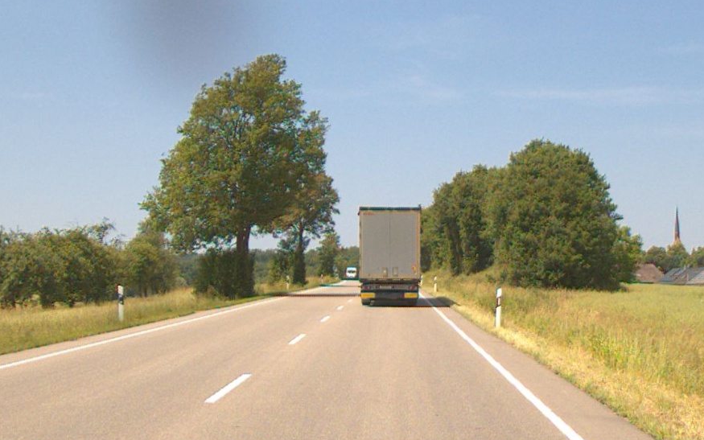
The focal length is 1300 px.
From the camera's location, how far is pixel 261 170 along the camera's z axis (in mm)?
73824

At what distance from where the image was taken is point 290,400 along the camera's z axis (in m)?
15.4

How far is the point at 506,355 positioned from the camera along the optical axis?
23.9 meters

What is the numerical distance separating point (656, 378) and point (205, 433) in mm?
11627

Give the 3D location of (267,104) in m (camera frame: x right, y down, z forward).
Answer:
(-4.73, -6.18, 73.58)

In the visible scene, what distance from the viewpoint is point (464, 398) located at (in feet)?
51.6

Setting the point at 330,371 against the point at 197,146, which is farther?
the point at 197,146

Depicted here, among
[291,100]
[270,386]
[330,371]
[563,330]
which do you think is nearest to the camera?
[270,386]

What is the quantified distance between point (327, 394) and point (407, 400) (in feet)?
4.02

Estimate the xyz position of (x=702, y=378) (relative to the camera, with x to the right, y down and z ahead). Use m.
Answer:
(5.32, 2.30, 19.43)

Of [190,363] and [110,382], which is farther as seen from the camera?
[190,363]

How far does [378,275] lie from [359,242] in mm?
1555

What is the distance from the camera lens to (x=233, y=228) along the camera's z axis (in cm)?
7381

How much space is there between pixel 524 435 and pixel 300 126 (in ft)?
223

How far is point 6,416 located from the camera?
44.9 feet

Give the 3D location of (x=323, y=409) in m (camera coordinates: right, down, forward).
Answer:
(-0.32, 1.99, 14.25)

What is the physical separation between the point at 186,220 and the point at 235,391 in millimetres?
56510

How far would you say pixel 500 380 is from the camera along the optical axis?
18.2 m

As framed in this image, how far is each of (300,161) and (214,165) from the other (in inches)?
195

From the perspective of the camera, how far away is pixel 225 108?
73913 millimetres

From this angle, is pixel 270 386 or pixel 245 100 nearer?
pixel 270 386

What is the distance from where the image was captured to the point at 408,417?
13.7 meters

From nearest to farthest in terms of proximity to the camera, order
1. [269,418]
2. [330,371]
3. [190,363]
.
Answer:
[269,418], [330,371], [190,363]
